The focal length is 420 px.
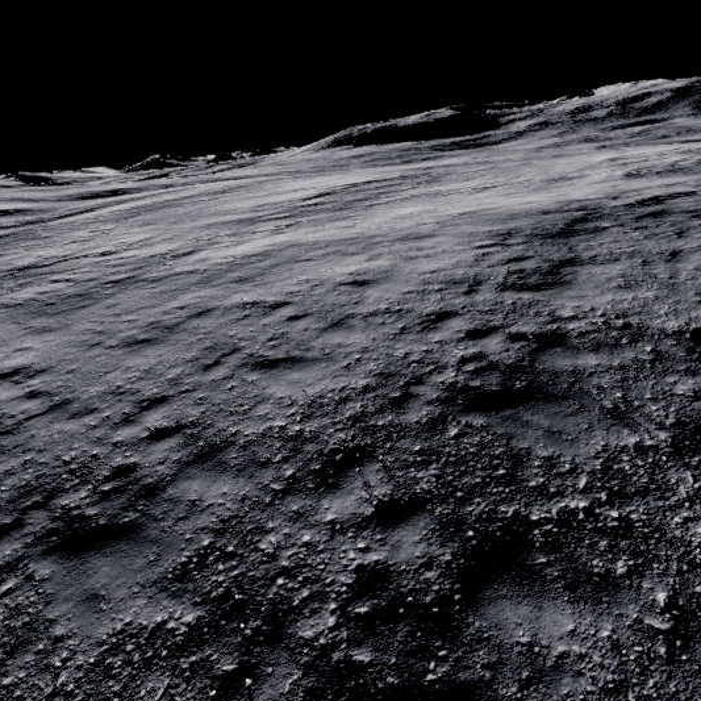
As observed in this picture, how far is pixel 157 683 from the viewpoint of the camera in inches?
144

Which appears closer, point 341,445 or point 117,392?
point 341,445

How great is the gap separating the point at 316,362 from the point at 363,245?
25.2 feet

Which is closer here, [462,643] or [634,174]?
[462,643]

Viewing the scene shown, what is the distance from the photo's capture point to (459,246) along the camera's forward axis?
12839 mm

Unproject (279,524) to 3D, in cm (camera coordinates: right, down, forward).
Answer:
(-87, 211, 497)

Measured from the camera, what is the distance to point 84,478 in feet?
20.0

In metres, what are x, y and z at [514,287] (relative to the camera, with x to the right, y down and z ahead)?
(3.60, -1.37, 9.53)

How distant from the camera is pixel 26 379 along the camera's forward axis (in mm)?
9291

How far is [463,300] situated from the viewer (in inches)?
365

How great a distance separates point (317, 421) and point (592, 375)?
4196mm

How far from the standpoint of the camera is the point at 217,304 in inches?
452

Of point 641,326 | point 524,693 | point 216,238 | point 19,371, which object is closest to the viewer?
point 524,693

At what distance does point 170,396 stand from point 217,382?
899mm

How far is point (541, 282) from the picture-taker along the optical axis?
9.59 meters

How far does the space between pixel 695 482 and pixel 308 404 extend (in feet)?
16.4

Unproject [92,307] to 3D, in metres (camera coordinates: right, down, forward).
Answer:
(-8.30, -1.38, 13.27)

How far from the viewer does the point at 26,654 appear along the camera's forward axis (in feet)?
13.2

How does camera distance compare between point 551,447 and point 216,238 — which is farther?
point 216,238

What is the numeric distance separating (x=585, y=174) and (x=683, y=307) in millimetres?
18657

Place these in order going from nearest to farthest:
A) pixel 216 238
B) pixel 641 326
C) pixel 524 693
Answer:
pixel 524 693 → pixel 641 326 → pixel 216 238

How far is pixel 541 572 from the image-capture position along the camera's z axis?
4.12 metres

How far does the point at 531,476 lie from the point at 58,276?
68.4ft
